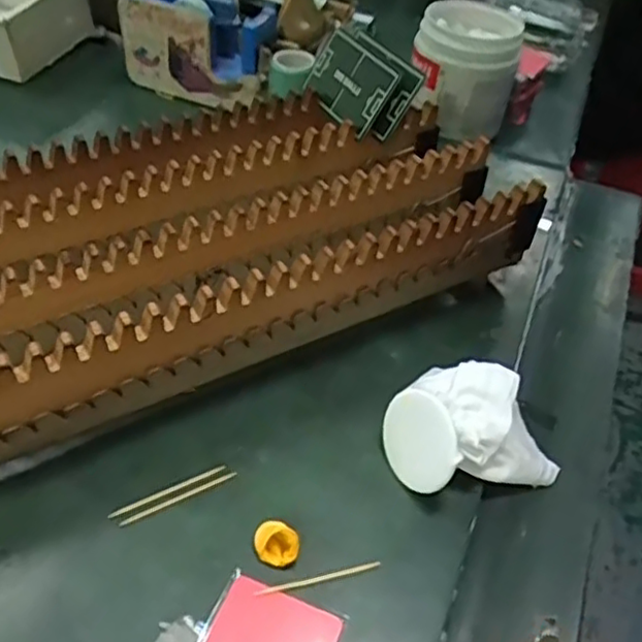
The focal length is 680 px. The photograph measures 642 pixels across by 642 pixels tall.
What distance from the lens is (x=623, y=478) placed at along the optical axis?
1.251 m

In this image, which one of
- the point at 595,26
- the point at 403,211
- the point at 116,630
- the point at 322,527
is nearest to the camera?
the point at 116,630

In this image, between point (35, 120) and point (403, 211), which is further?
point (35, 120)

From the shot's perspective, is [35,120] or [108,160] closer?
[108,160]

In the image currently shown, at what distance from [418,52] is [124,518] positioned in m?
0.462

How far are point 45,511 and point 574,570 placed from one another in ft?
0.881

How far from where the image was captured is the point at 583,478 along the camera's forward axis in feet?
1.288

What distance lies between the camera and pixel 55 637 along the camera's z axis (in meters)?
0.296

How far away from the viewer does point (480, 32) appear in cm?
57.8

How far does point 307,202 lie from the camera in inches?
16.11

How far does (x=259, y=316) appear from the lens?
0.370m

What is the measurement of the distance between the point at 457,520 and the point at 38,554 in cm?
20.6

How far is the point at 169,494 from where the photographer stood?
13.72 inches

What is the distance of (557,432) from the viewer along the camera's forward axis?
41.3 centimetres

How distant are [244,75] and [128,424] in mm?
334

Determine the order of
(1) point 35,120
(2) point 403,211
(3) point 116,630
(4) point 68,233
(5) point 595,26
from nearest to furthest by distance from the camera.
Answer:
(3) point 116,630 < (4) point 68,233 < (2) point 403,211 < (1) point 35,120 < (5) point 595,26

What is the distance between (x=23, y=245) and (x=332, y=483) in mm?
220

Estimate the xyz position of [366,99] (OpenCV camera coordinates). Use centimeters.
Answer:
(3.1, -15.0, 46.5)

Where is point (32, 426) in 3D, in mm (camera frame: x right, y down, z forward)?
(-137, 50, 324)

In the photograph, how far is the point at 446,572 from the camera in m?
0.336

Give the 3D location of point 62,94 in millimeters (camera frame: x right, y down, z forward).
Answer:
(-235, -206, 622)

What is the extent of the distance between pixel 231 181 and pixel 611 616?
99.8 centimetres

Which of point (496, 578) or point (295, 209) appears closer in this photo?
point (496, 578)
